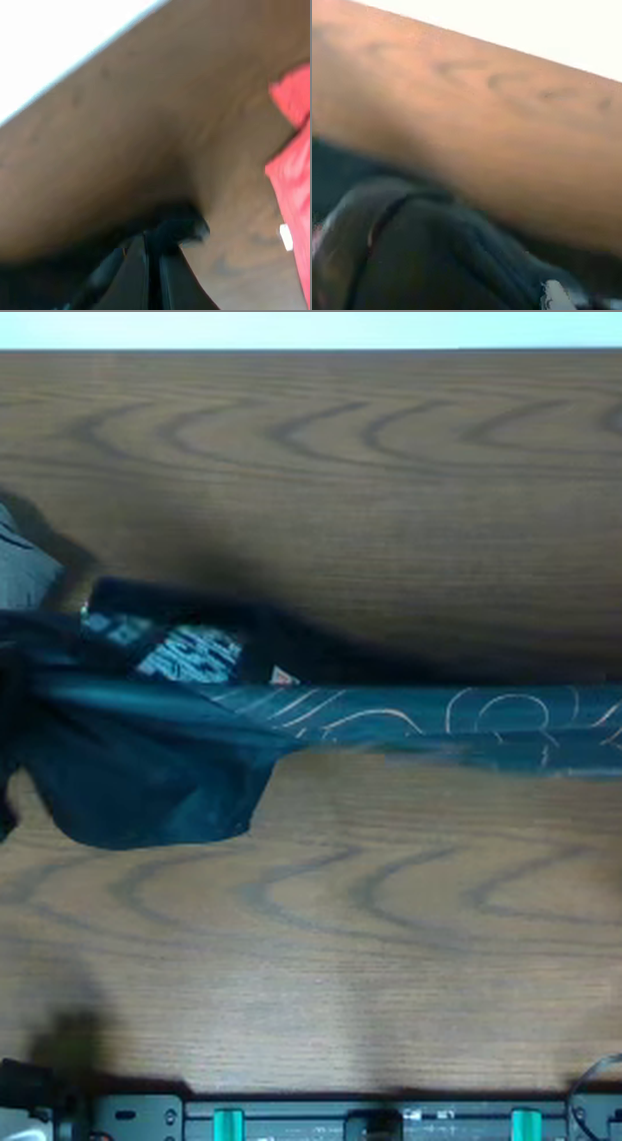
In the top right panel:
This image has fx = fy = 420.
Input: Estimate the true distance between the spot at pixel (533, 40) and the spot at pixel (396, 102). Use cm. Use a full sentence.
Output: The vector from the spot at pixel (533, 40) to the spot at pixel (396, 102) has a length of 28.9 centimetres.
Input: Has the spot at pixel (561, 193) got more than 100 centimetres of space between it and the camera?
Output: no
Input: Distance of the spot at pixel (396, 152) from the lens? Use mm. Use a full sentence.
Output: Looking through the camera, the spot at pixel (396, 152) is about 603 millimetres away.
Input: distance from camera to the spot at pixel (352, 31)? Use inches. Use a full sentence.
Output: The z-distance from the camera to the spot at pixel (352, 31) is 26.1 inches.
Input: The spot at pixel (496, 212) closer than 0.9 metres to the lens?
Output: yes
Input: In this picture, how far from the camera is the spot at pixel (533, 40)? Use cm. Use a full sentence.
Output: The z-distance from the camera to the spot at pixel (533, 40) is 75.8 centimetres.
